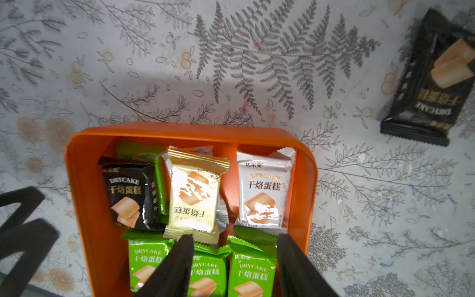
Would you need to subtract from the storage box at (93,143)'s x-coordinate to reach the centre's x?

no

If a laser pointer's dot moved from the black packet at (129,175) to the white packet at (264,171) on a screen displaying this picture, would it travel right or left?

right

Measuring how far the black packet at (129,175) is from the white packet at (264,171), with the tape's end hooked on the black packet at (129,175), which way does the tape run across the photo: right or left?

right

